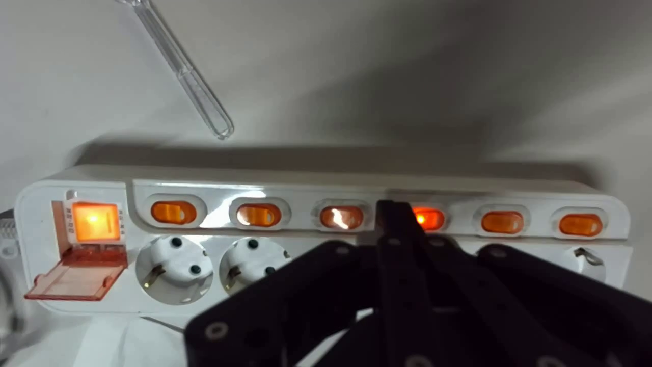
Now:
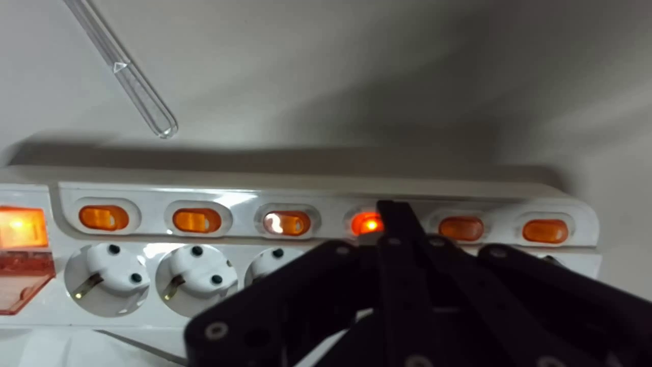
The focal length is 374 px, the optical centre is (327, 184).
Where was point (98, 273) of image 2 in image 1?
[160, 265]
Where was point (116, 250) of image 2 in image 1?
[178, 243]
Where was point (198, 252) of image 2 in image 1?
[254, 245]
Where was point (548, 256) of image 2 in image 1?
[580, 248]
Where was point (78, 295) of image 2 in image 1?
[146, 285]
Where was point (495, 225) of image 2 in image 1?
[533, 219]
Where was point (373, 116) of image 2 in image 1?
[415, 118]
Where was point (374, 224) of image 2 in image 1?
[421, 219]
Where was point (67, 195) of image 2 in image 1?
[140, 192]
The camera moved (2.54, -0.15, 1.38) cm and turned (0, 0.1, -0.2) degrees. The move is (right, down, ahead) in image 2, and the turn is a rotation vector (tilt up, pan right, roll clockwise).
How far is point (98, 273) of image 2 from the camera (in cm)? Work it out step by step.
In image 1: (160, 265)
Lens distortion: small
Corrected for the turn = (160, 265) rotated by (0, -0.1, 0.2) degrees = (159, 264)
Disparity in x = 159 - 98 = 61 px
Pixels from centre = 159 - 327 = -168 px
Depth = (focal length · move right - pixels from centre · move ahead) / disparity = (374 · 2.54 - (-168) · 1.38) / 61 = (949.96 - (-231.84)) / 61 = 1181.8 / 61 = 19.4 cm
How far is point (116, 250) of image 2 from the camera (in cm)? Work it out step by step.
In image 1: (178, 243)
Lens distortion: small
Corrected for the turn = (178, 243) rotated by (0, -0.1, 0.2) degrees = (177, 243)
Disparity in x = 177 - 116 = 61 px
Pixels from centre = 177 - 327 = -150 px
Depth = (focal length · move right - pixels from centre · move ahead) / disparity = (374 · 2.54 - (-150) · 1.38) / 61 = (949.96 - (-207)) / 61 = 1156.96 / 61 = 19.0 cm
